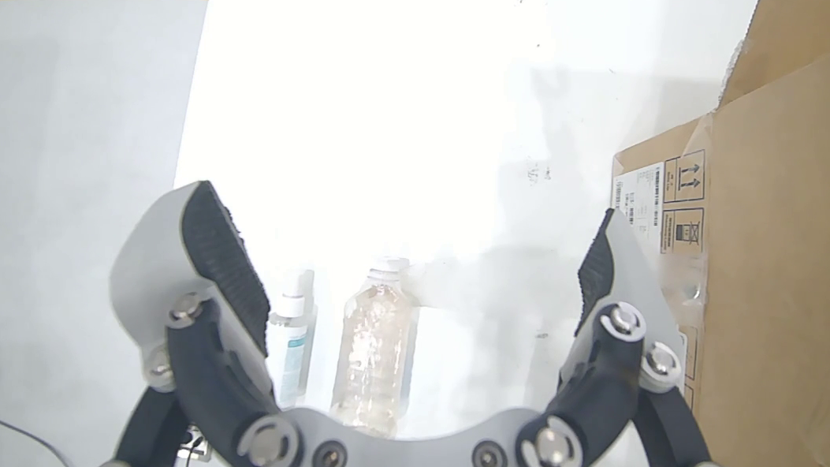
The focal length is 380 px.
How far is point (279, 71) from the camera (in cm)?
43.4
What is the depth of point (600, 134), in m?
0.395
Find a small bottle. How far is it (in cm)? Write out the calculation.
Position in the image: (377, 315)
Opposite edges: (341, 340), (406, 349)
Apparent span = sqrt((406 - 341)^2 + (349 - 340)^2) = 66 px
Real span: about 6.5 cm
Depth = focal length * real span / apparent span = 380 * 6.5 / 66 = 37.4 cm
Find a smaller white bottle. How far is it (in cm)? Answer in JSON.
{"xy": [286, 324], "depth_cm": 37.8}
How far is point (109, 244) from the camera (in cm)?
109.5
